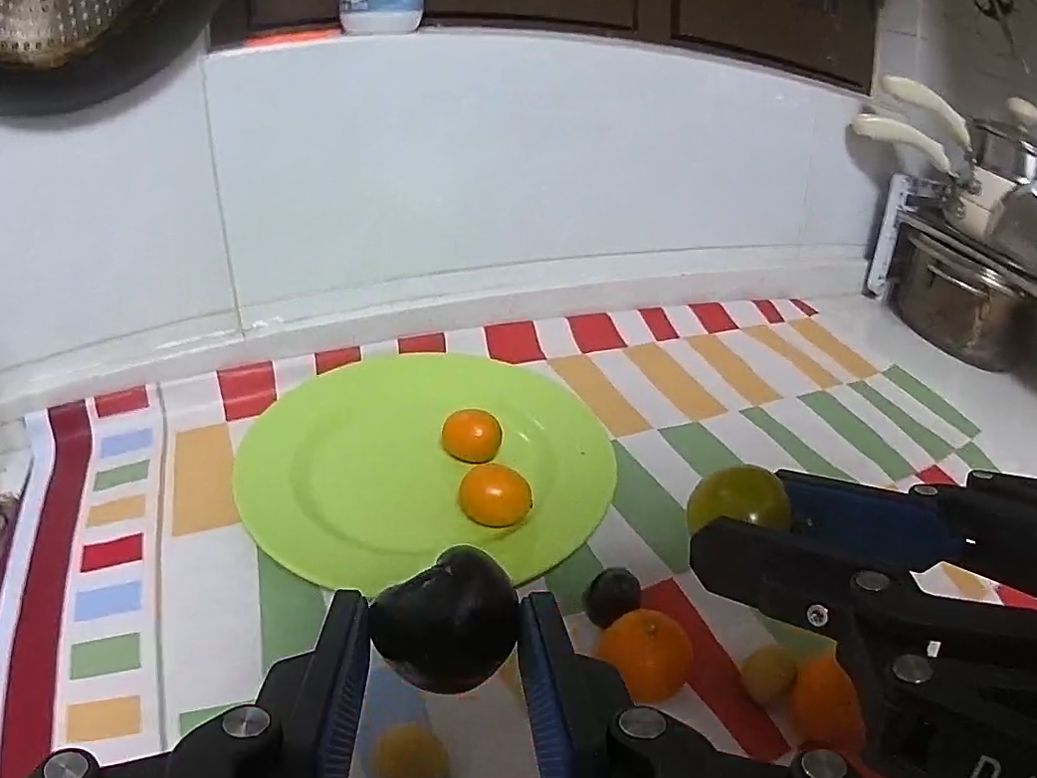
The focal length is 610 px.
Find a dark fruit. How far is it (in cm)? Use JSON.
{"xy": [612, 593], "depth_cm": 26.3}
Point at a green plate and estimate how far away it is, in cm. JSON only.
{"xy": [347, 481], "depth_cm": 34.8}
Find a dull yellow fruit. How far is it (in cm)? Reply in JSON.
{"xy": [408, 754], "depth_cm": 20.3}
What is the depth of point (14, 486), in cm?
36.0
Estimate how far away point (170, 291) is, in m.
0.390
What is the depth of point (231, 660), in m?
0.259
